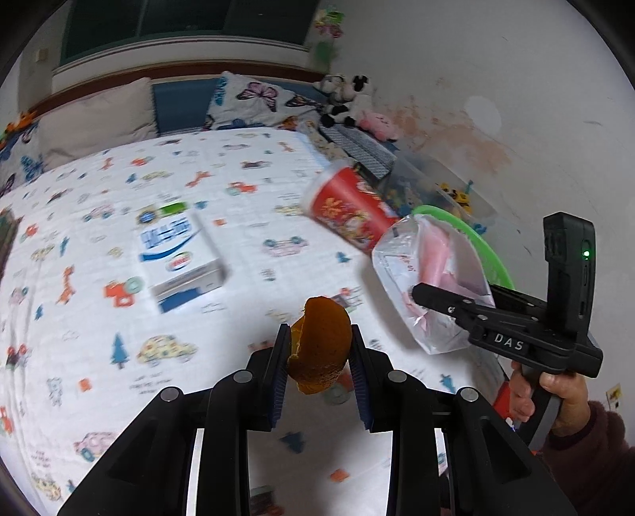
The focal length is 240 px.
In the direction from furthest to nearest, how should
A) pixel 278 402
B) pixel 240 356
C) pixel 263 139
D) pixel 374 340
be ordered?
pixel 263 139 → pixel 374 340 → pixel 240 356 → pixel 278 402

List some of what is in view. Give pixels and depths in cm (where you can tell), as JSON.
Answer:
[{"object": "red paper cup", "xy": [349, 210], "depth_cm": 27.1}, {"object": "bed", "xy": [99, 317]}, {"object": "orange peel", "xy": [321, 353], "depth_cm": 9.8}]

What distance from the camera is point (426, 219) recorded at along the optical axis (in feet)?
0.729

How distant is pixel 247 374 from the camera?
0.076 metres

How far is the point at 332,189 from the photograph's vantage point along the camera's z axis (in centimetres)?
26.9

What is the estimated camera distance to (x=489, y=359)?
0.248 metres

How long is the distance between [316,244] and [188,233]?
15.2cm

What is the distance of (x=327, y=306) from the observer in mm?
108

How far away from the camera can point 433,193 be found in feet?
2.553

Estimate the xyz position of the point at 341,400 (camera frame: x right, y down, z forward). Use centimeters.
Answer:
(2.0, 10.8, 18.2)

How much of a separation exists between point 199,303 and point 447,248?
0.771 ft

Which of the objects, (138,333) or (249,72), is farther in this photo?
(249,72)

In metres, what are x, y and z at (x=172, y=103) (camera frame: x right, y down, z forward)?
(-0.676, -0.781, 0.789)

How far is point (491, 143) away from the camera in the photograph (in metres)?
0.732

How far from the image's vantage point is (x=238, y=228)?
27.8 centimetres

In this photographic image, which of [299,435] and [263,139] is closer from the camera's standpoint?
[299,435]

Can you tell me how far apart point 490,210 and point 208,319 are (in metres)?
1.073

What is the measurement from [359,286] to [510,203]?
934 mm
